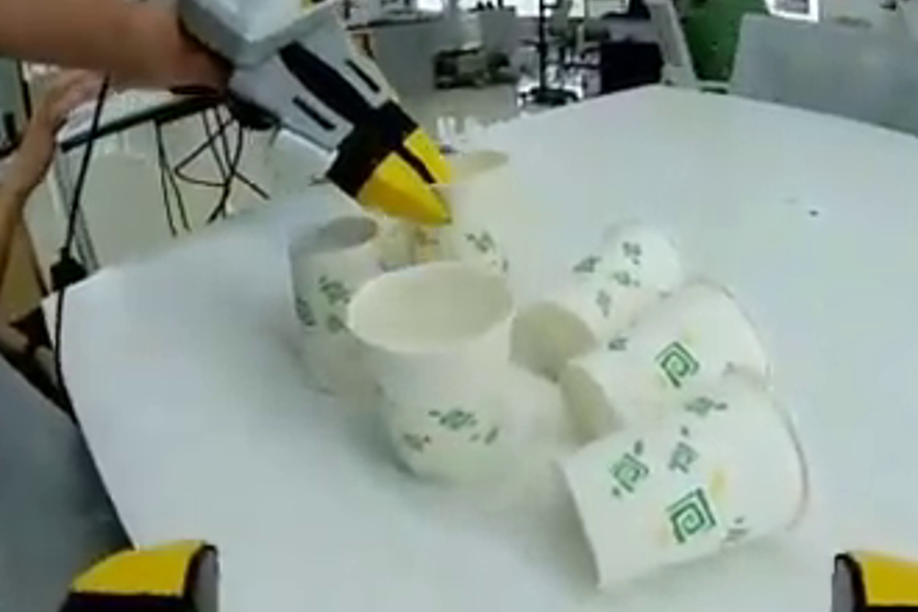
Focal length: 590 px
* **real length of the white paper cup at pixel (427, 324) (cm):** 9.8
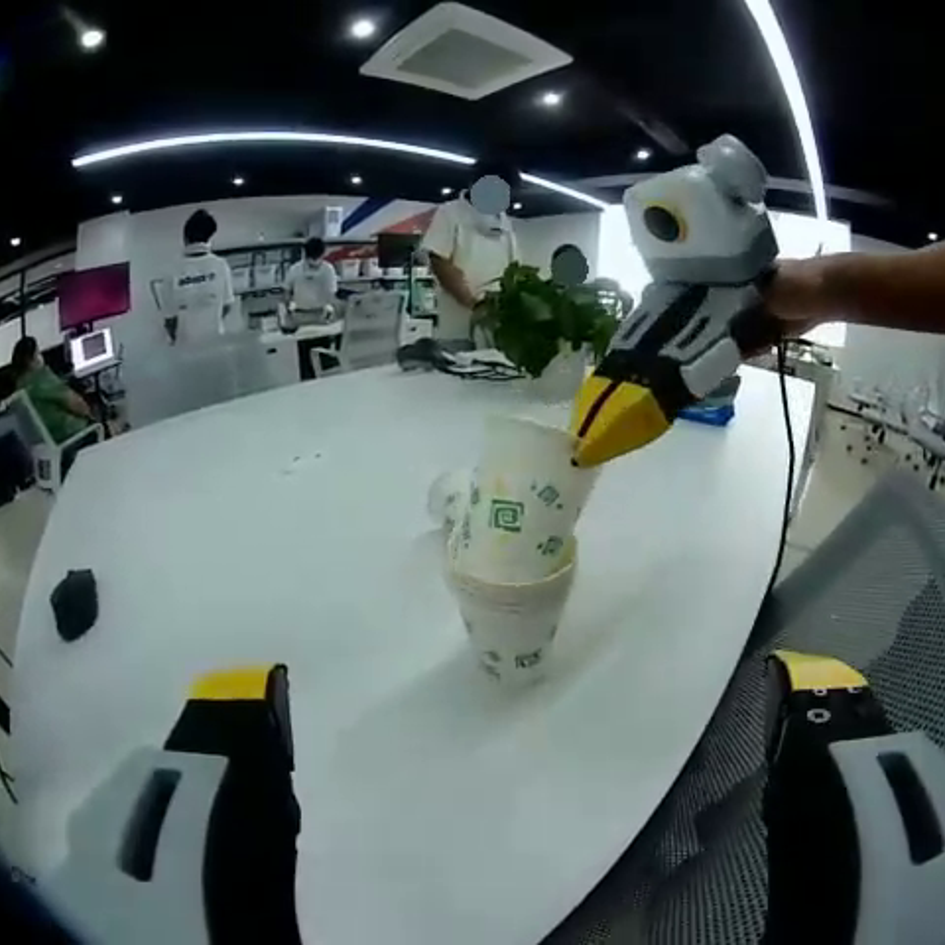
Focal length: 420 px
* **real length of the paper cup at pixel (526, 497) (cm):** 8.2
